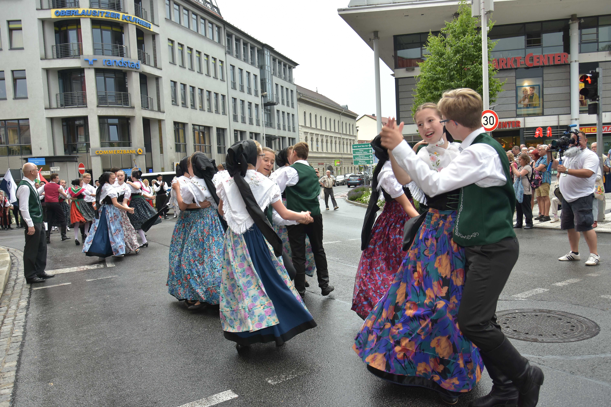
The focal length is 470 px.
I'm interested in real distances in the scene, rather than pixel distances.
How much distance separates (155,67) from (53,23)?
7858 millimetres

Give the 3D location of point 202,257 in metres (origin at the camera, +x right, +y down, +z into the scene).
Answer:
(-1.24, 0.65, 5.68)

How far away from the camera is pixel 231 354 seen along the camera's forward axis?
4.09 meters

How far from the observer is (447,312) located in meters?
2.82

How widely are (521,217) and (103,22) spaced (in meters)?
35.0

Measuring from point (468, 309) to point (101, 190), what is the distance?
8762mm

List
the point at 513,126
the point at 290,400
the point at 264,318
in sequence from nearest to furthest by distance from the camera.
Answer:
1. the point at 290,400
2. the point at 264,318
3. the point at 513,126

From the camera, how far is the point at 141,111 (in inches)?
1486

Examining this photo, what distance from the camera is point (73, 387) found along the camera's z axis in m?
3.59

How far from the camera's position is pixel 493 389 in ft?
9.32

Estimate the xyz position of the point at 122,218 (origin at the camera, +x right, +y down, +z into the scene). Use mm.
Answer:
(-3845, 319, 9922)

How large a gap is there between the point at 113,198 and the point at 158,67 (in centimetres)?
3346

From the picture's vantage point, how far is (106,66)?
35.5m

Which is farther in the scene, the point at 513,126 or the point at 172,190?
the point at 513,126

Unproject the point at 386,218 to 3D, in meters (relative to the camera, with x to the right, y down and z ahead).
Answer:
(0.78, 0.15, 4.54)

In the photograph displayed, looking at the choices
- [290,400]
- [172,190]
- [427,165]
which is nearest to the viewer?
[427,165]

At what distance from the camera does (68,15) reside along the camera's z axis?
1358 inches

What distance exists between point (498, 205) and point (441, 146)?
2.96ft

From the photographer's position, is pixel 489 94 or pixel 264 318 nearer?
pixel 264 318

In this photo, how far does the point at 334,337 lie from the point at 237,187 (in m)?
1.63

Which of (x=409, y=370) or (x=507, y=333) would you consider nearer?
(x=409, y=370)

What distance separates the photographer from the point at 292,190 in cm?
581

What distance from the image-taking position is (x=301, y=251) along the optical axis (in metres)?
5.77
